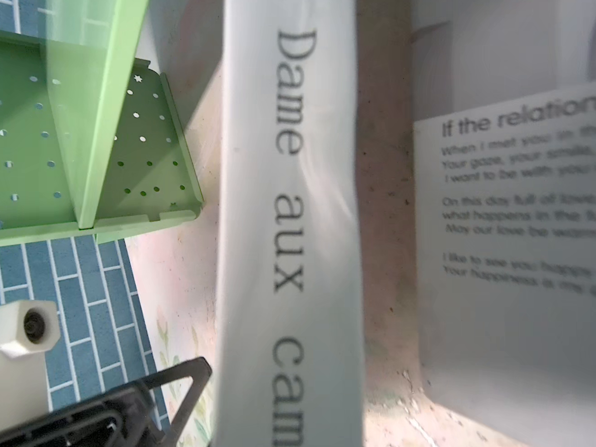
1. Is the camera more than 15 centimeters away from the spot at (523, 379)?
nope
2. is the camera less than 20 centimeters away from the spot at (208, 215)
nope
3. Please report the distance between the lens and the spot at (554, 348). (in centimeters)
10.1 centimeters
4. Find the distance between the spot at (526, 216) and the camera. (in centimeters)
10.2 centimeters
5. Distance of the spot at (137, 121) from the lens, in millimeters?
345 millimeters
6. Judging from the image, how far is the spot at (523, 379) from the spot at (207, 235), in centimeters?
30.8 centimeters
